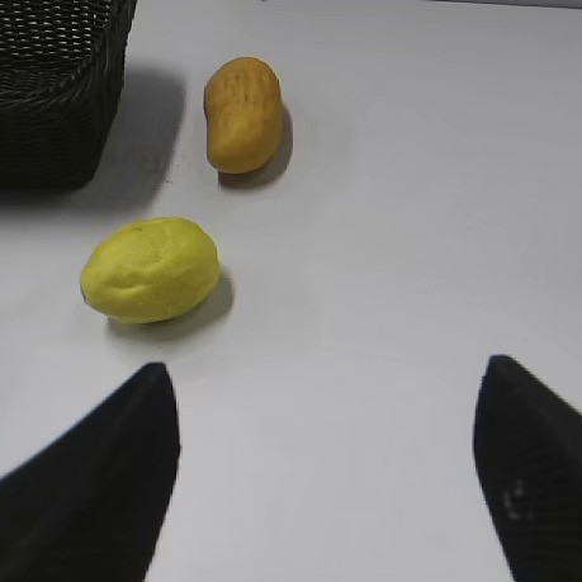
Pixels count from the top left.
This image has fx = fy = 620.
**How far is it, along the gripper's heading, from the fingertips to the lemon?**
0.239 meters

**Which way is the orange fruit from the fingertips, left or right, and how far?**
left by 0.058 meters

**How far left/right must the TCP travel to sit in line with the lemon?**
left by 0.101 meters

